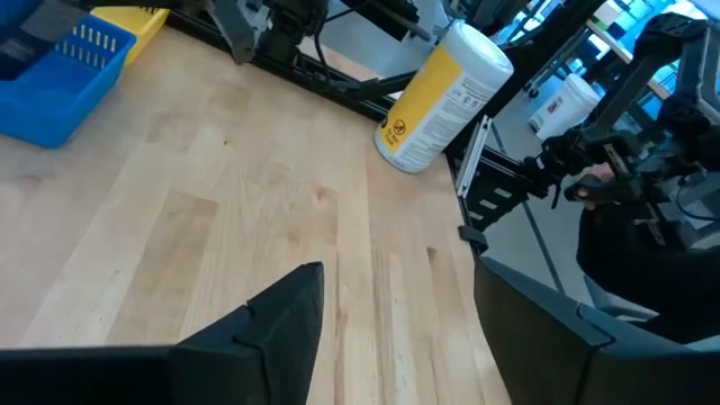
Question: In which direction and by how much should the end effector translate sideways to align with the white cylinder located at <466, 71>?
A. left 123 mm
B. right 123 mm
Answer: B

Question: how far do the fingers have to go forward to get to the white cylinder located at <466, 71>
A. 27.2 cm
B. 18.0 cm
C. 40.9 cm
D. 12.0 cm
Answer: C

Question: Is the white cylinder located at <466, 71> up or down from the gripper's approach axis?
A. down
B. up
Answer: B

